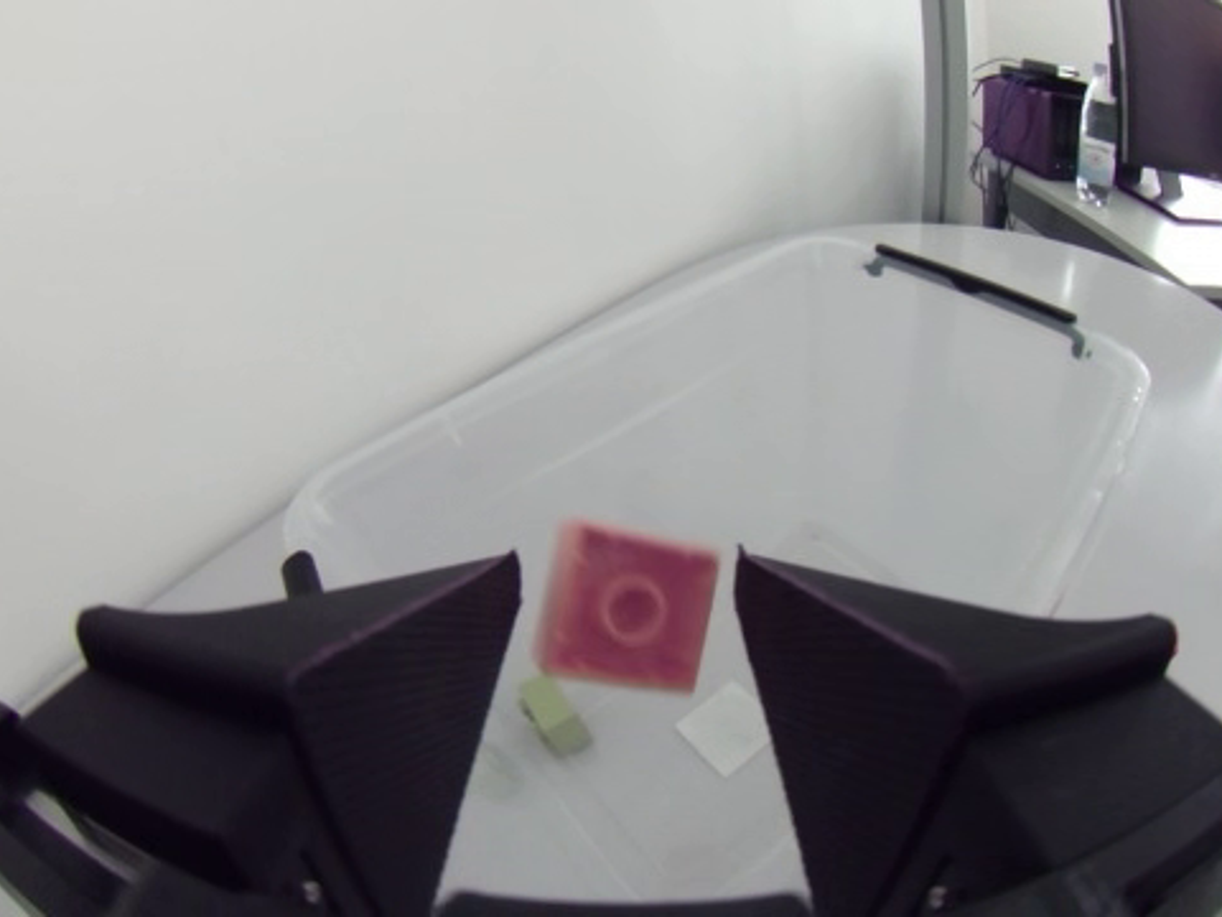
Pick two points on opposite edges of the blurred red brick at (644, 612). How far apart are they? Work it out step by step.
Actual size ≈ 2.8 cm
Edges: (546, 593), (706, 625)
Size in the image = √((706 - 546)² + (625 - 593)²) = 163 px
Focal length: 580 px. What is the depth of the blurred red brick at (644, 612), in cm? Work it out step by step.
Depth = focal length × actual size / size in the image = 580 × 2.8 / 163 = 10.0 cm
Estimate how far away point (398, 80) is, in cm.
39.3
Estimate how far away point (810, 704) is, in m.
0.070
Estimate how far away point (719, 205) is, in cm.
73.0
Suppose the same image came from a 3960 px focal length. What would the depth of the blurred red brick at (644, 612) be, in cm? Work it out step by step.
Depth = focal length × actual size / size in the image = 3960 × 2.8 / 163 = 68.0 cm
